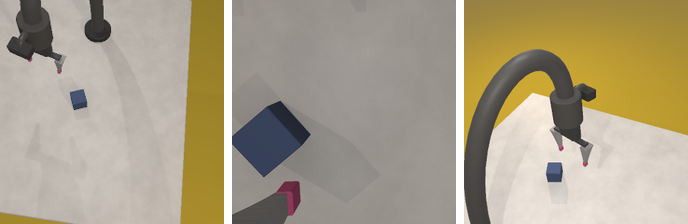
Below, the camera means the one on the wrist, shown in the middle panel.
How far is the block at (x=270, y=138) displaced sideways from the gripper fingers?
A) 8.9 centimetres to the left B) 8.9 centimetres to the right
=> A
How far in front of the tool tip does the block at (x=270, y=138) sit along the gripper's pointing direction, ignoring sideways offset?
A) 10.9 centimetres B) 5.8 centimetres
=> A
